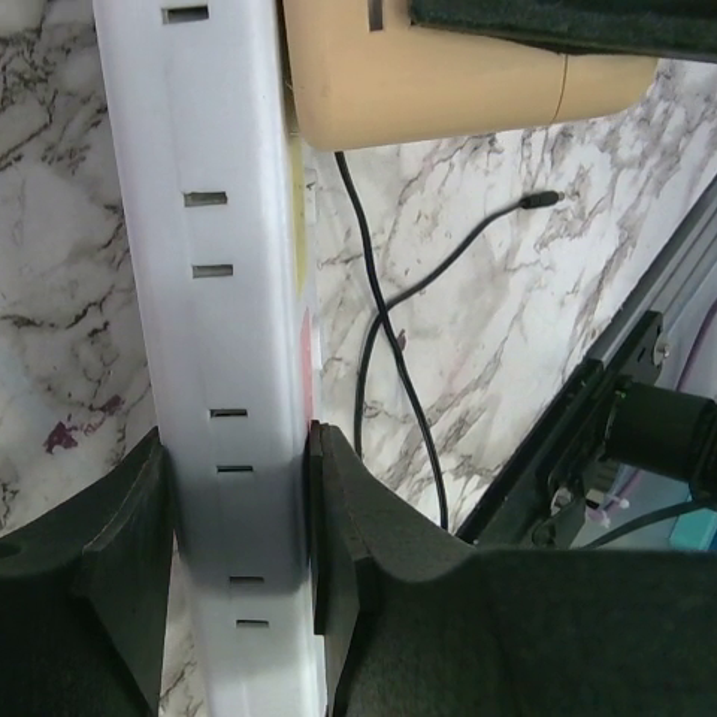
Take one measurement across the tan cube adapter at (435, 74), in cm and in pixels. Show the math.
Actual size ≈ 6.0 cm
Opposite edges: (292, 74), (653, 74)
Size in the image = 653 − 292 = 361 px
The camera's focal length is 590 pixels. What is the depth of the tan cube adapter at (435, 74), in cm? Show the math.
Distance from the camera = focal length × actual size / size in the image = 590 × 6.0 / 361 = 9.8 cm
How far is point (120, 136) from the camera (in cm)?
10.5
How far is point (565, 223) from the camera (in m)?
0.340
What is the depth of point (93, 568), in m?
0.073
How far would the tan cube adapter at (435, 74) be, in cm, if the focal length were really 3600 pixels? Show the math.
Distance from the camera = focal length × actual size / size in the image = 3600 × 6.0 / 361 = 59.8 cm
